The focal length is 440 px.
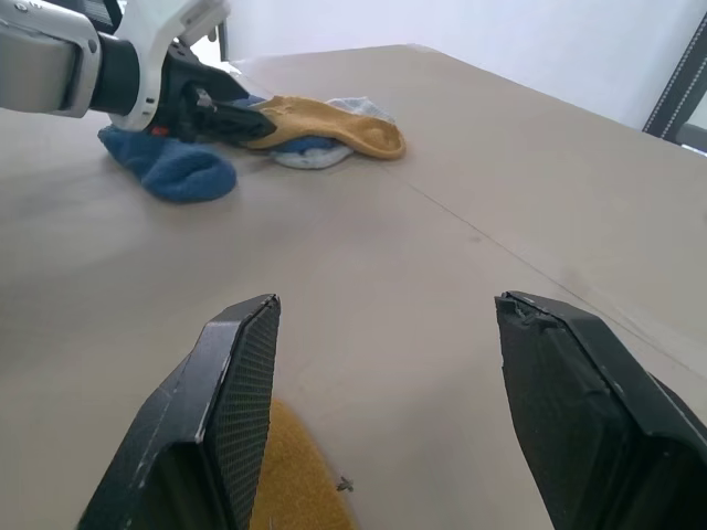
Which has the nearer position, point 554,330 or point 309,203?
point 554,330

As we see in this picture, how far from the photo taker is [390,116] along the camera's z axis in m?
0.485

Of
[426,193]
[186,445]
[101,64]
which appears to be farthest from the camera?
[426,193]

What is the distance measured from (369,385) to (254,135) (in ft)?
0.830

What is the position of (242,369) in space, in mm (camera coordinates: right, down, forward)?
(-17, 17, 72)

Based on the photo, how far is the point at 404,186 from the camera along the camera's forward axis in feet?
1.278

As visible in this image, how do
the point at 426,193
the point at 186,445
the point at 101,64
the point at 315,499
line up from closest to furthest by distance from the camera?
the point at 186,445
the point at 315,499
the point at 101,64
the point at 426,193

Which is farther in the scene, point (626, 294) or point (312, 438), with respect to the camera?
point (626, 294)

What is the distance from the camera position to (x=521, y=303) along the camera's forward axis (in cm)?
9.1

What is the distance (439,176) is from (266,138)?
0.163 metres

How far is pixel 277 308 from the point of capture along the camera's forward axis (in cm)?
10.0

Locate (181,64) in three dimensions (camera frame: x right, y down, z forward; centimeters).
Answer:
(-12.3, -14.9, 32.0)

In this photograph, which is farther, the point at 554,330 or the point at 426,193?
the point at 426,193

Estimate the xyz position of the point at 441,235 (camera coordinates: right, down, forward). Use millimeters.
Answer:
(73, -22, 336)

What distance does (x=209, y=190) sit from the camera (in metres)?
0.334

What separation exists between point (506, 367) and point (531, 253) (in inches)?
10.28

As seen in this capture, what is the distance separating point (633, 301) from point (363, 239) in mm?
193

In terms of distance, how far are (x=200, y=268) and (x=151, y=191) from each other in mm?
96

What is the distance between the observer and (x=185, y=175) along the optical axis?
0.338m

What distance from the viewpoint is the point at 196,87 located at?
332 mm

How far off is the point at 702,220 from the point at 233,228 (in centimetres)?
42.0

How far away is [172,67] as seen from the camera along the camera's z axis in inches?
12.42

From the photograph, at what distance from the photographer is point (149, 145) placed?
0.366 meters
